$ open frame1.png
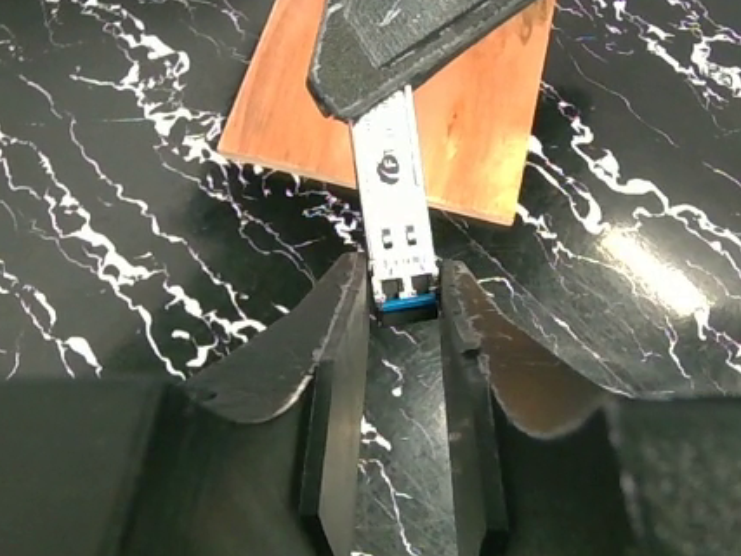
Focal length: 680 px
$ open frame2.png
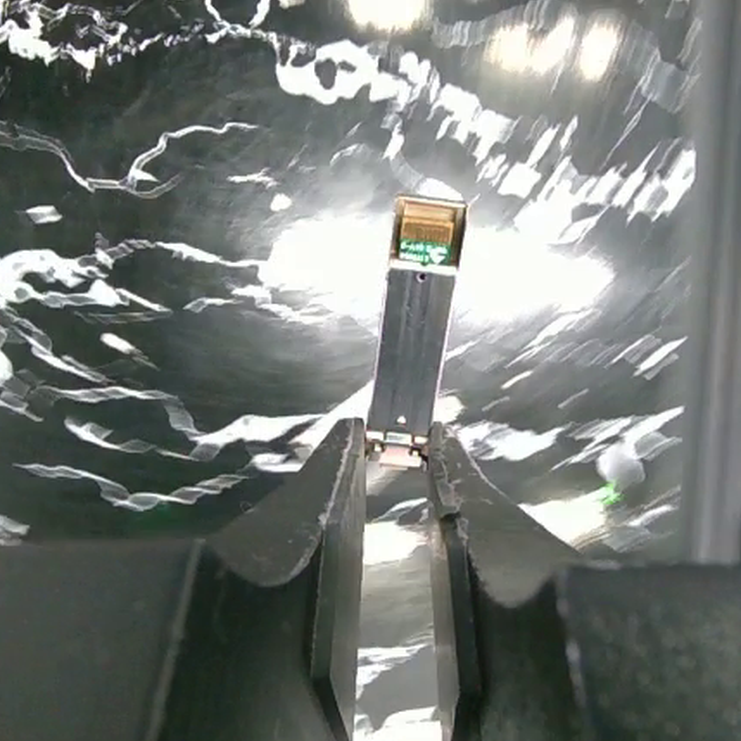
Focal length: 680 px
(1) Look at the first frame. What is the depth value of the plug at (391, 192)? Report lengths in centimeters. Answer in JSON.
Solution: {"answer_cm": 13.9}
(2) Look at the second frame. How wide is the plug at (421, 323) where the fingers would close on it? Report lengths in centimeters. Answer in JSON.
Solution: {"answer_cm": 1.3}
